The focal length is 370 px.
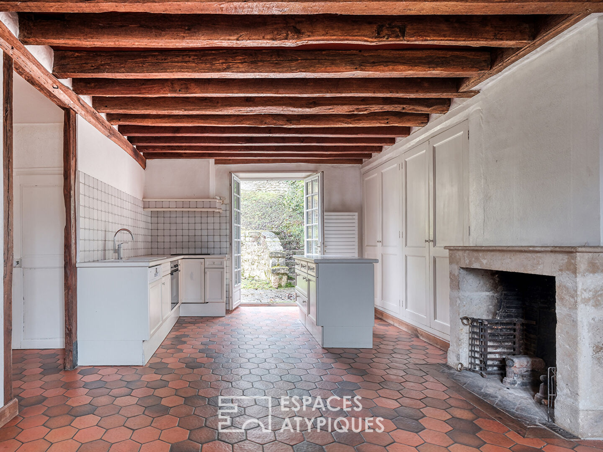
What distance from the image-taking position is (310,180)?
6355mm

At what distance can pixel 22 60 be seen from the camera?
7.91ft

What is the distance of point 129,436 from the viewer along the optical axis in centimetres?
204

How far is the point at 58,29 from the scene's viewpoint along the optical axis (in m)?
2.31

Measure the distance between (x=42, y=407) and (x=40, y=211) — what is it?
209 cm

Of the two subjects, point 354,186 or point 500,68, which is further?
point 354,186

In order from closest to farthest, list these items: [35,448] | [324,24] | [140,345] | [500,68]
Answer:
1. [35,448]
2. [324,24]
3. [500,68]
4. [140,345]

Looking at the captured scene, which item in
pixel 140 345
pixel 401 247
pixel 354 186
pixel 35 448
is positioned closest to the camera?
pixel 35 448

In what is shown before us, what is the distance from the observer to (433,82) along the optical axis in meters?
3.22

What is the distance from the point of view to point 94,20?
90.9 inches

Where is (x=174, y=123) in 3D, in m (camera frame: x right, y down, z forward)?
(-1.36, -1.10, 3.96)

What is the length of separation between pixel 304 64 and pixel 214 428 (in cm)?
249

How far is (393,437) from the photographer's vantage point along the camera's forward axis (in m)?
2.03

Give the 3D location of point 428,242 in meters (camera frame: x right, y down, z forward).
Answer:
(1.37, 0.18, 4.00)

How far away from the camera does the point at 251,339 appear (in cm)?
407

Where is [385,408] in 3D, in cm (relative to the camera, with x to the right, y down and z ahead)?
(54, 118, 238)

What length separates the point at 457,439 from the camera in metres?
2.01

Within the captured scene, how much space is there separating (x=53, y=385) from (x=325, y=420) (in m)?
2.08

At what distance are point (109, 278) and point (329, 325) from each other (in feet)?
6.91

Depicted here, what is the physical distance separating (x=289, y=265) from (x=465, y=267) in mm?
7833

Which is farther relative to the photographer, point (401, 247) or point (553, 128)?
point (401, 247)

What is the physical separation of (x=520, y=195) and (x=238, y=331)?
329 centimetres

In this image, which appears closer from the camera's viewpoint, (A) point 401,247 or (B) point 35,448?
(B) point 35,448
